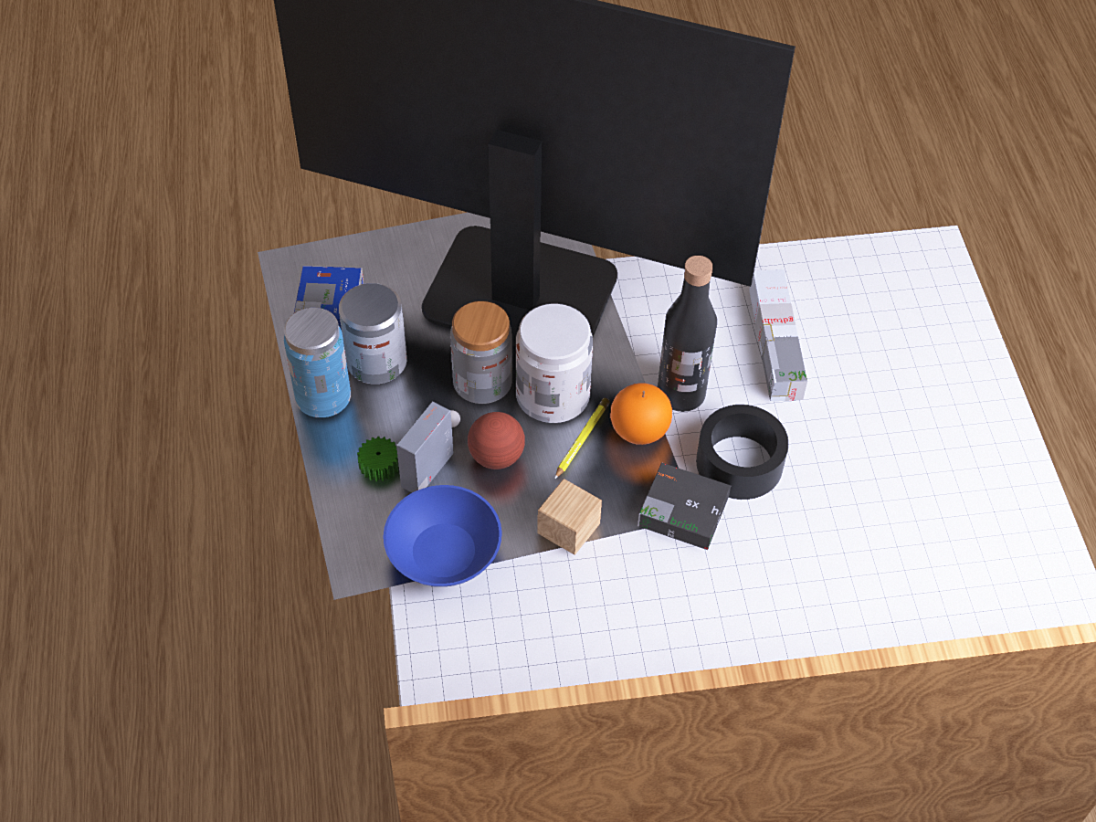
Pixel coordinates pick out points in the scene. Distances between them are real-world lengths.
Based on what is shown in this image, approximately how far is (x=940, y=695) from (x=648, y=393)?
49.3cm

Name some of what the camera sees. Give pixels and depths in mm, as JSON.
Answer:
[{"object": "jar", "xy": [317, 362], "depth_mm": 1768}]

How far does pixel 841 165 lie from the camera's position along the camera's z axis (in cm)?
335.6

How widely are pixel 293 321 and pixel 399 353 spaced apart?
14.9 cm

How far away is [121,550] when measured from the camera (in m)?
2.761

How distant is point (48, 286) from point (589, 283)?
5.120ft

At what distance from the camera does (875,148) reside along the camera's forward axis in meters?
3.389

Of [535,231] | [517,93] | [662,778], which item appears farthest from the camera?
[535,231]

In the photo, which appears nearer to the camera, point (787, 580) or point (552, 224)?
point (787, 580)

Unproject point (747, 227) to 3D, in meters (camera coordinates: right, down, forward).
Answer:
(0.225, -0.206, 1.748)

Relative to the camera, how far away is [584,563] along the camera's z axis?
174.6 cm

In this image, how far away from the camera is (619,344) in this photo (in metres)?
1.933

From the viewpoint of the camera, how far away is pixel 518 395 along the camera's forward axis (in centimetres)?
185.9

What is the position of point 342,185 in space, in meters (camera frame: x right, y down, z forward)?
(-0.436, -0.479, 3.299)

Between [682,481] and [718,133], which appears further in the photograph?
[682,481]

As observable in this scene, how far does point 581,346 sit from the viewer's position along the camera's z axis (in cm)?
176.9

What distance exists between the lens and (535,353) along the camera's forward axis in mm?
1764

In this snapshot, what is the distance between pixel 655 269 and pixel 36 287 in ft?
5.300
